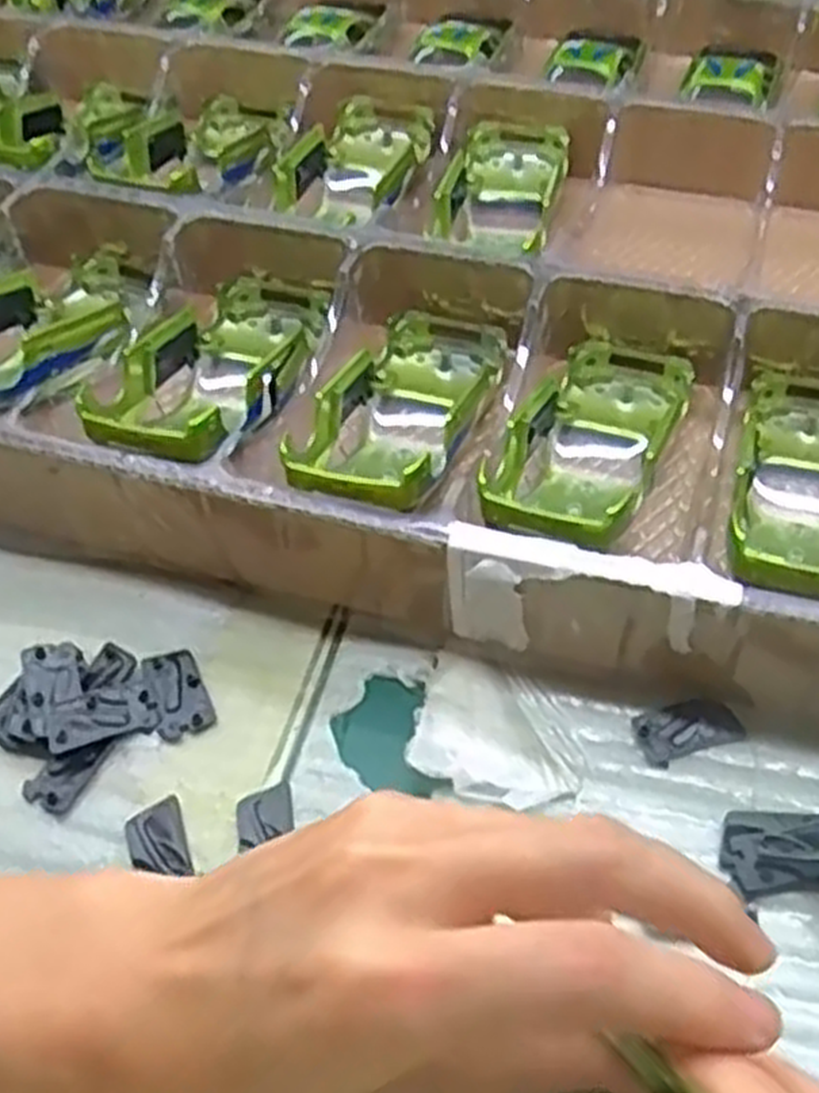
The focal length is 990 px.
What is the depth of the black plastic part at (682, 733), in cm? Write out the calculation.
Opposite edges: (637, 745), (733, 711)
True span: about 3.3 cm
Apparent span = sqrt((733 - 637)^2 + (745 - 711)^2) = 102 px
Depth = focal length * true span / apparent span = 990 * 3.3 / 102 = 32.0 cm
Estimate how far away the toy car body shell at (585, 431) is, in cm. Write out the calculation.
Opposite edges: (629, 347), (539, 536)
True span: about 7.9 cm
Apparent span = sqrt((629 - 539)^2 + (536 - 347)^2) = 209 px
Depth = focal length * true span / apparent span = 990 * 7.9 / 209 = 37.4 cm
